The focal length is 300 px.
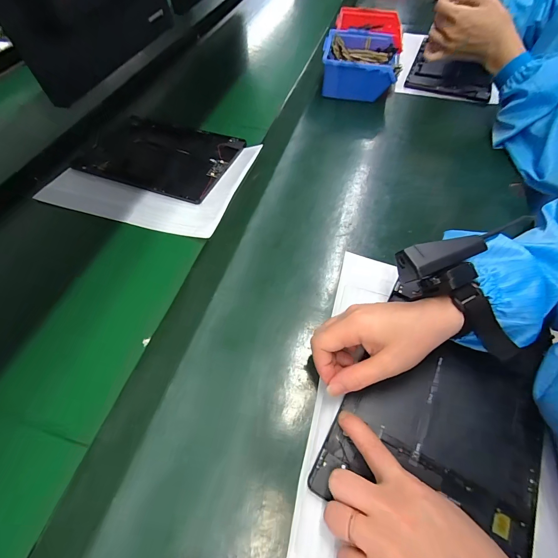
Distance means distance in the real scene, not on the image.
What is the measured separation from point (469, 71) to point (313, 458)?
2.157 feet

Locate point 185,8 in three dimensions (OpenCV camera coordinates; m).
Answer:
(-0.261, -0.758, 0.853)

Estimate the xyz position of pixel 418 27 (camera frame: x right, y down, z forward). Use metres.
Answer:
(0.303, -0.546, 0.660)

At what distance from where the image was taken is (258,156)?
0.472 m

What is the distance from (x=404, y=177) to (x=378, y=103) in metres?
0.179

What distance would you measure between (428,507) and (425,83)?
2.096ft

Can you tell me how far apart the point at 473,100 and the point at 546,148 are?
6.74 inches

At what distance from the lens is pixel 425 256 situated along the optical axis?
0.260 metres

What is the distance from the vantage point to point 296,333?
0.315 m

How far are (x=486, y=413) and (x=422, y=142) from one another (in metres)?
0.414

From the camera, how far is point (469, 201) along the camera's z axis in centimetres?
42.5

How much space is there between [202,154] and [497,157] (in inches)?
18.05

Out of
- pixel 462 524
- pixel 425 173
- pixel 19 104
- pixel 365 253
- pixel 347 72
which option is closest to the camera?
pixel 462 524

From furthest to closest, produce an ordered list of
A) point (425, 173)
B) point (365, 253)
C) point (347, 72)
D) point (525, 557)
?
point (347, 72) > point (425, 173) > point (365, 253) > point (525, 557)

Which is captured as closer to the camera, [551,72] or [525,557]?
[525,557]

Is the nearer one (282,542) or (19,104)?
(282,542)

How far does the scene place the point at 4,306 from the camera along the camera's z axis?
483 millimetres

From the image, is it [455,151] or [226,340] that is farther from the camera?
[455,151]

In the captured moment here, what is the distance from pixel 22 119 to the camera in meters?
0.615

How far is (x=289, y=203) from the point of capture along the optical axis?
422 millimetres

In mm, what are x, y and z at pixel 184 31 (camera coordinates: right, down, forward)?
(-229, -601, 739)

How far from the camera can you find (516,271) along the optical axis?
259 millimetres

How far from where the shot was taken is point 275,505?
234 mm
